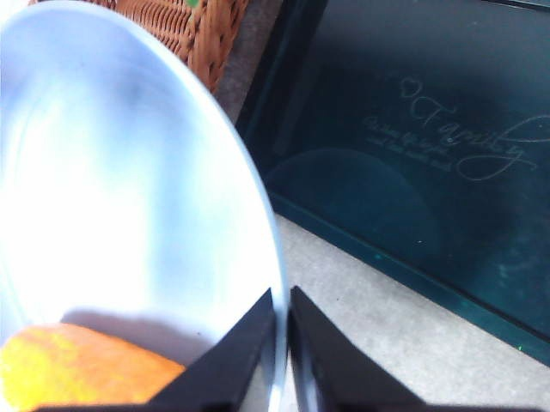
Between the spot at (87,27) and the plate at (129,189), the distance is 6 centimeters.
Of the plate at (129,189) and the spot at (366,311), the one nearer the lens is the plate at (129,189).
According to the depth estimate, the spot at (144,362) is 15 centimeters from the camera.
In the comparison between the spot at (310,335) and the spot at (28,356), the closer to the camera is the spot at (310,335).
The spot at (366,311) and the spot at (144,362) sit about 13 centimeters from each other.
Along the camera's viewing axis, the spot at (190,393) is 7 centimeters out.
